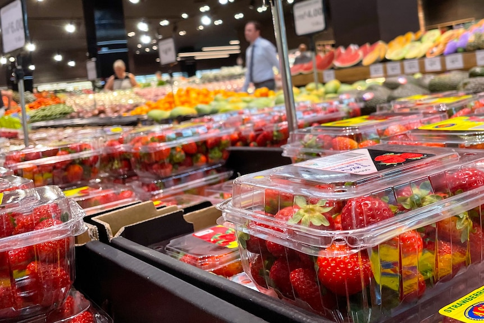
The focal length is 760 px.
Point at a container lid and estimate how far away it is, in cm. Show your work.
Pixel: (206, 248)
Edge pixels: (164, 250), (237, 246)
Size in pixels = √((237 − 164)² + (250 − 246)²) = 73 px
Real size ≈ 10.5 cm
Depth = focal length × real size / size in pixels = 760 × 10.5 / 73 = 109.3 cm
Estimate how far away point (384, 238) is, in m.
0.813
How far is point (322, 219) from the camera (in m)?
0.833
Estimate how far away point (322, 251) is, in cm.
81.6
